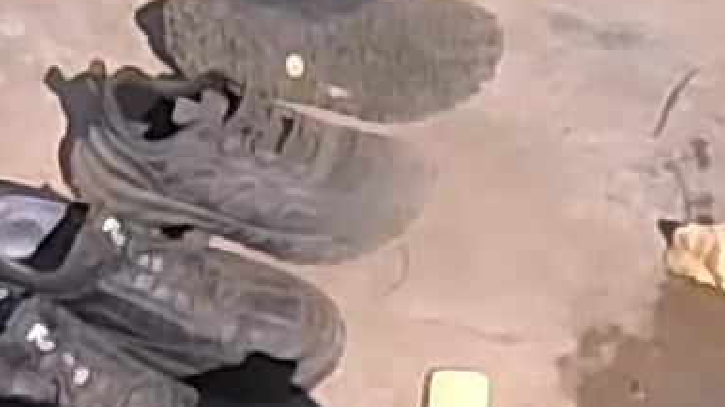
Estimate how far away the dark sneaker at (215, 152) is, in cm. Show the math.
Edges: (45, 84), (429, 186)
Real size across the view ≈ 32.0 cm
Size in pixels = √((429 - 45)² + (186 - 84)²) = 397 px
Focal length ≈ 1420 px
Depth = focal length × real size / size in pixels = 1420 × 32.0 / 397 = 114.5 cm
